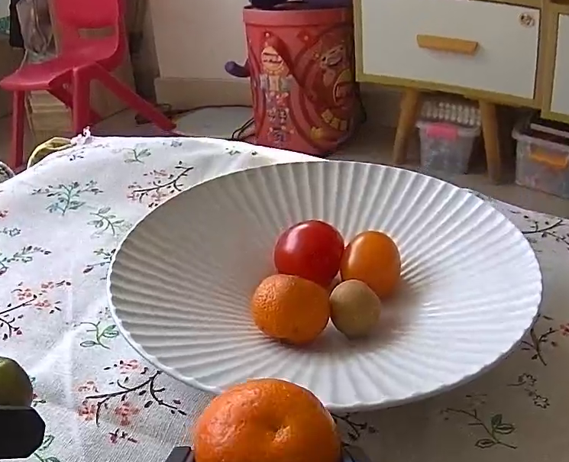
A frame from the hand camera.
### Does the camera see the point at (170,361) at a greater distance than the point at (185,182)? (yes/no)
no

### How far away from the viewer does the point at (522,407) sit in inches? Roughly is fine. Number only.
9

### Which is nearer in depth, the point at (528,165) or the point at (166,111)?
point at (528,165)

